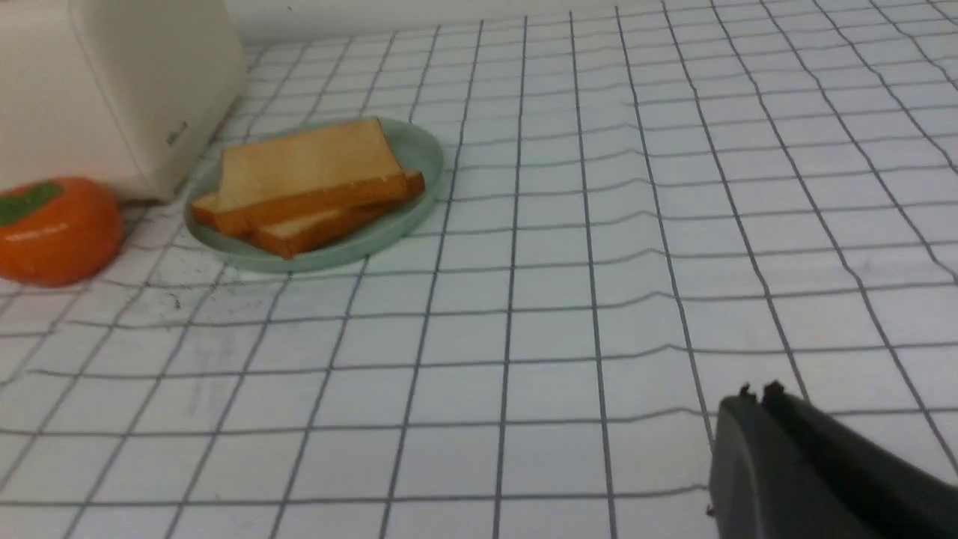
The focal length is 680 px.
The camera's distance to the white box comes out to 0.450 meters.
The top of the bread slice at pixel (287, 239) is 0.032 meters above the table.
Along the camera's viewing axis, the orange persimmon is 0.420 meters out.
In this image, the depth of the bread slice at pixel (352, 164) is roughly 0.446 meters.
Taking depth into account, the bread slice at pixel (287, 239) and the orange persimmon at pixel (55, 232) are 0.147 meters apart.
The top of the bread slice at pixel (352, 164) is 0.045 meters above the table.
